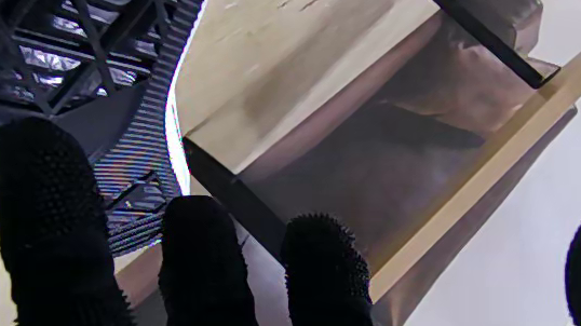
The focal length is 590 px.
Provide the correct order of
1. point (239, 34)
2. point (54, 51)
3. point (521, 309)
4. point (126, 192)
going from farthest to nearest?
point (521, 309) → point (239, 34) → point (126, 192) → point (54, 51)

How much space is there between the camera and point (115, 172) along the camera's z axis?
180 millimetres

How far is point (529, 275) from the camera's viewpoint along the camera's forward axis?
615mm

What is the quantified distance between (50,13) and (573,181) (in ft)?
2.221

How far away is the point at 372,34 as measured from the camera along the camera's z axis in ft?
1.953

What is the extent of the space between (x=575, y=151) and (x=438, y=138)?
16.5 cm

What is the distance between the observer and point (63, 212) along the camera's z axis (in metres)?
0.082

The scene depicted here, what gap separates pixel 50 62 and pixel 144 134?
0.155ft

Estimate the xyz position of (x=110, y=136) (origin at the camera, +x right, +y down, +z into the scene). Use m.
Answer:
(-0.051, -0.007, 0.163)

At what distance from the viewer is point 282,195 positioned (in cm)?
58.8

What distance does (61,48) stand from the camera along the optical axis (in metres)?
0.125

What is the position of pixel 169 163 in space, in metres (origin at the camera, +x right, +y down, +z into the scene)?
(-0.040, 0.000, 0.193)

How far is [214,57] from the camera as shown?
33.6 centimetres

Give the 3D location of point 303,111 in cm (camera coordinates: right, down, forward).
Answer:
(1.2, -5.1, 61.2)

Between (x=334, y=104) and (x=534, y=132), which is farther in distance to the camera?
(x=334, y=104)

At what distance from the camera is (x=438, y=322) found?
56.5 cm

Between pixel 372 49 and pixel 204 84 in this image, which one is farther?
pixel 372 49

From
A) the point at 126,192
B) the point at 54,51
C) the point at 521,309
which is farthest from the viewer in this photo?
the point at 521,309

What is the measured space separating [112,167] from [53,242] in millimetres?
99

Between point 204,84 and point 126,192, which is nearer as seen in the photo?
point 126,192

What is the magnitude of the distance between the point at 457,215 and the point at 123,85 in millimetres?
289

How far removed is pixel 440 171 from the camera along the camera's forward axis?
653 millimetres

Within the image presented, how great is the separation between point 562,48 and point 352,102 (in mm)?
309
